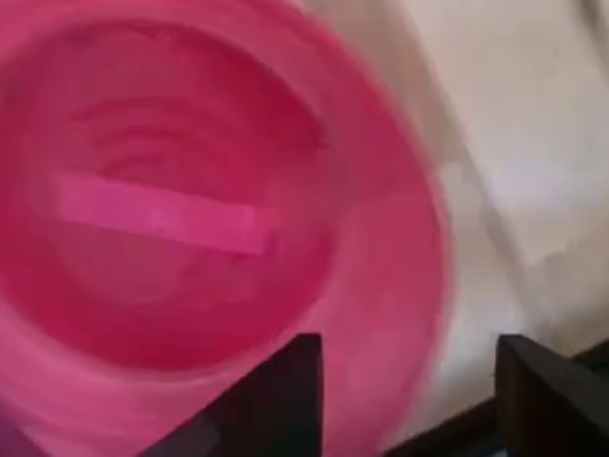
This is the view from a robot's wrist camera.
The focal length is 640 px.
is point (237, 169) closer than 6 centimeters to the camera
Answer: No.
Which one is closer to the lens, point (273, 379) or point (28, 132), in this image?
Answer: Point (273, 379).
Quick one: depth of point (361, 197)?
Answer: 15.5 centimeters.
